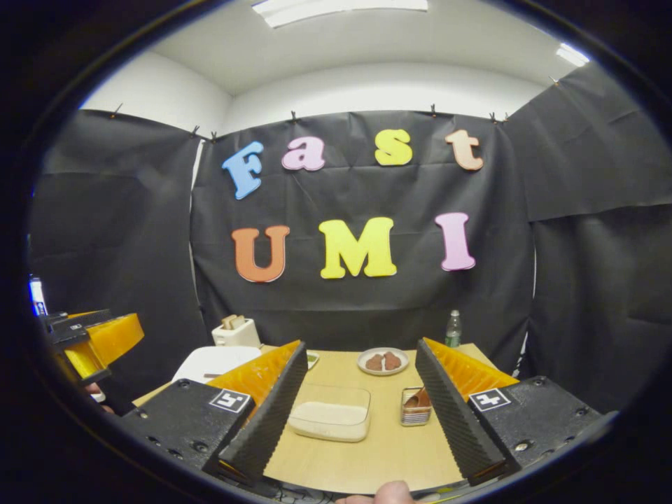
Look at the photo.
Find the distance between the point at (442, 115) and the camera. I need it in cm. The camera is 111.8 centimetres from the point at (442, 115).
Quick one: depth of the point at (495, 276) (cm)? Estimated at 92.0 centimetres.
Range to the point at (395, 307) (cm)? The depth is 99.8 centimetres.
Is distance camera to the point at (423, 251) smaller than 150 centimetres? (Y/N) Y
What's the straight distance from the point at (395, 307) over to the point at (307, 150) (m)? approx 1.054 metres
